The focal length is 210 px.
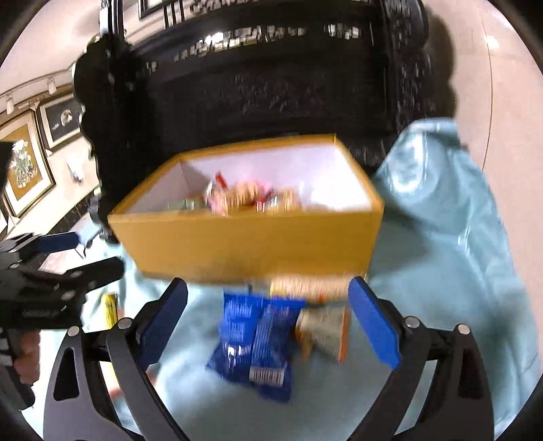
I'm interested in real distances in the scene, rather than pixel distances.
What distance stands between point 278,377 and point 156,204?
0.32 metres

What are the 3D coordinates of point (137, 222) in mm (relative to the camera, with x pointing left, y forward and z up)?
(151, 205, 0)

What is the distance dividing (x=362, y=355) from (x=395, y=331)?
14.9 cm

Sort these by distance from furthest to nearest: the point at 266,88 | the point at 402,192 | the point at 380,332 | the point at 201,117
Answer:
the point at 201,117 > the point at 266,88 > the point at 402,192 > the point at 380,332

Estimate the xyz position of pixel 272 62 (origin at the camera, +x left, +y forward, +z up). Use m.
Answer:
(-0.004, 0.320, 0.312)

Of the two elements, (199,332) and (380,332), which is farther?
(199,332)

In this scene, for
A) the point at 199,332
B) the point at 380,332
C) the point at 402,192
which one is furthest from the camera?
the point at 402,192

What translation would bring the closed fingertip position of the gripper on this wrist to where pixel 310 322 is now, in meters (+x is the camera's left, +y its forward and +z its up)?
(-0.037, 0.050, -0.059)

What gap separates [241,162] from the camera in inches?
15.33

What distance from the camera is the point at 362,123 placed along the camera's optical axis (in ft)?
1.23

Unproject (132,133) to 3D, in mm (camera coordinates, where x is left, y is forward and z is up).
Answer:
(345, 409, 224)

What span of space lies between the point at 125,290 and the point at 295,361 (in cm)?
27.7

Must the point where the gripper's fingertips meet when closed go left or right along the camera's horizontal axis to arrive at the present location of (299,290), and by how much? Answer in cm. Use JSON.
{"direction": "right", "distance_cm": 3.0}

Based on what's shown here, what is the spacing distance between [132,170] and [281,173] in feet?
1.21

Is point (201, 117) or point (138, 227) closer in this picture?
point (138, 227)

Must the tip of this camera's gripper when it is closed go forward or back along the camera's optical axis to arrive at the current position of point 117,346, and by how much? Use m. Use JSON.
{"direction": "back", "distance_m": 0.080}

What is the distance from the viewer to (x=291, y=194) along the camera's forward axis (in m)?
0.36

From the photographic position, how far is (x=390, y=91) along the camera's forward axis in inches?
12.37

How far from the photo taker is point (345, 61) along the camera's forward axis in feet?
0.99

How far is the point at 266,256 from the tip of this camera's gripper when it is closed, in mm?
81

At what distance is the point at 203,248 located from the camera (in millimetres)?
216

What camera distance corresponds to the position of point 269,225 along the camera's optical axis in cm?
18.5

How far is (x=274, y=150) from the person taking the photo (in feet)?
1.21

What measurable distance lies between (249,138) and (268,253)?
0.30m

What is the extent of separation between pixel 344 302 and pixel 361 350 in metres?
0.06

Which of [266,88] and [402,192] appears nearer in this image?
[402,192]

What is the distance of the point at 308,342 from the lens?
171 mm
